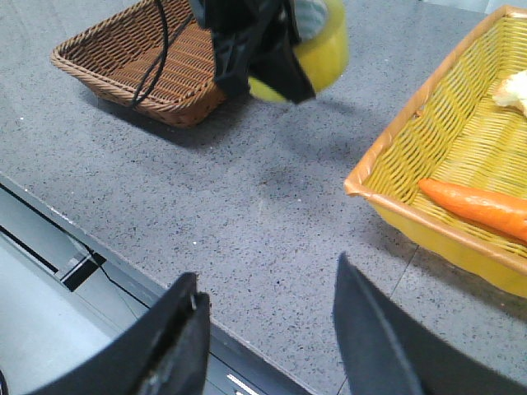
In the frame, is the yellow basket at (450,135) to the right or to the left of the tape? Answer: right
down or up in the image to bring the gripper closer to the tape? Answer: up
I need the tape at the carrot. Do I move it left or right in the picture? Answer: right
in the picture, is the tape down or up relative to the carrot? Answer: up
